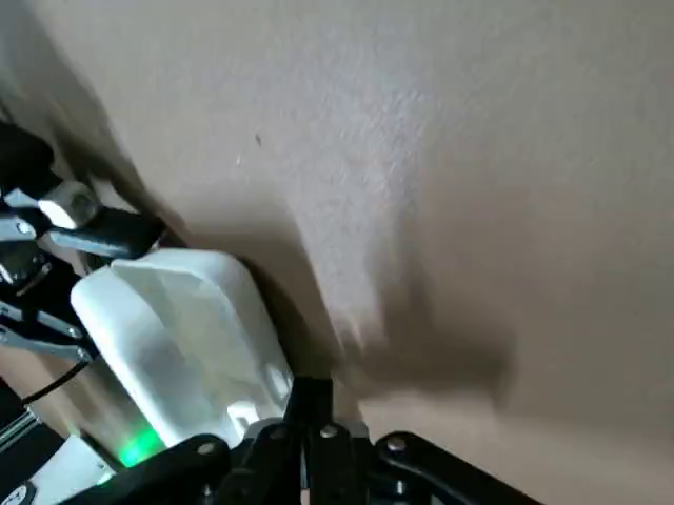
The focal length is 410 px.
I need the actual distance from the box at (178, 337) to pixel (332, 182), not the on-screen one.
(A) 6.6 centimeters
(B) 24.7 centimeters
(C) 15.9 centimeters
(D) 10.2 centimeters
D

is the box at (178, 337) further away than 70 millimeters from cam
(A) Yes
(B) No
A

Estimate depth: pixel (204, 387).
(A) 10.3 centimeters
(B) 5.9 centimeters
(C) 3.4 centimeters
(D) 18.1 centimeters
D

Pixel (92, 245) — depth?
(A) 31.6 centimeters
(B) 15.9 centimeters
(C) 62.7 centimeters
B

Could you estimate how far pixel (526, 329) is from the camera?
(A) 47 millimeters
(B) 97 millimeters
B

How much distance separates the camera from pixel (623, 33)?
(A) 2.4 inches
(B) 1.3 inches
A

